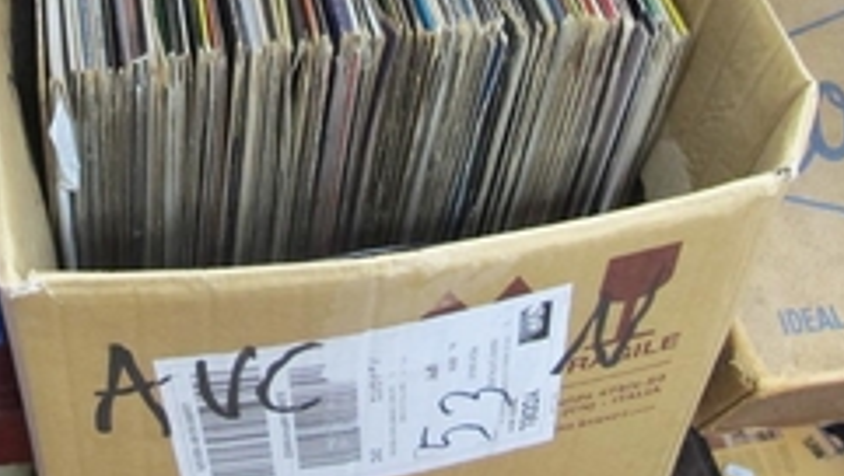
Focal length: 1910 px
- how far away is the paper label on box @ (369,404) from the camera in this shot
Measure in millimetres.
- Its depth is about 807 mm.
